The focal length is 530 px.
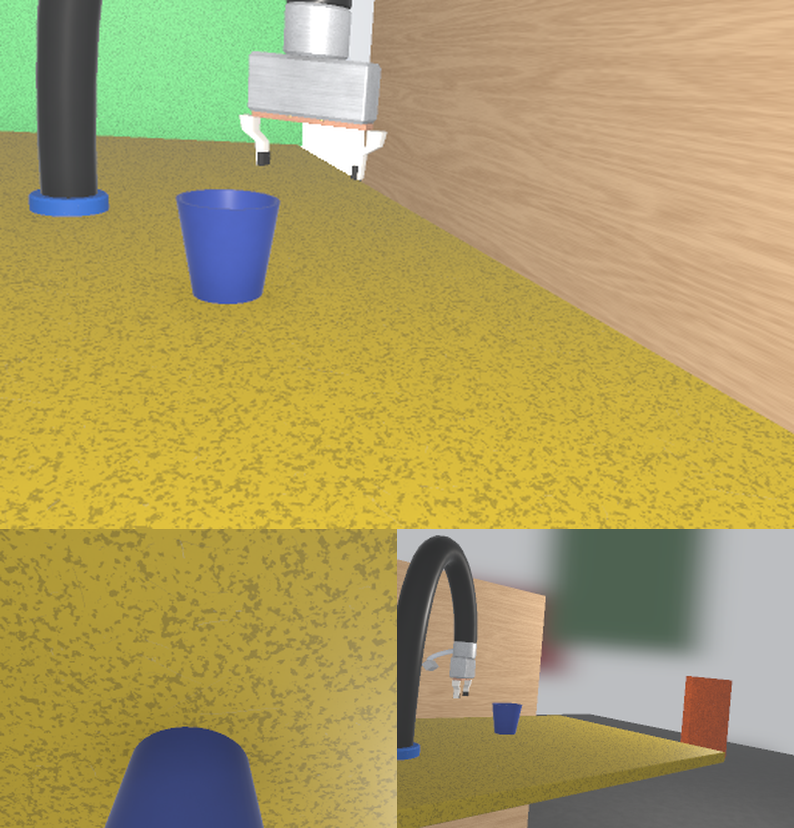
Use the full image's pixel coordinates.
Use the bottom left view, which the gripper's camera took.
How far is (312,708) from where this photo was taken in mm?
239

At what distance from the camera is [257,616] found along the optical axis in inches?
8.08

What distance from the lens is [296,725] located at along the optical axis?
0.25m

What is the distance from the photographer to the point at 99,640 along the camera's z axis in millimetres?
217

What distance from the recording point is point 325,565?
18.8 cm
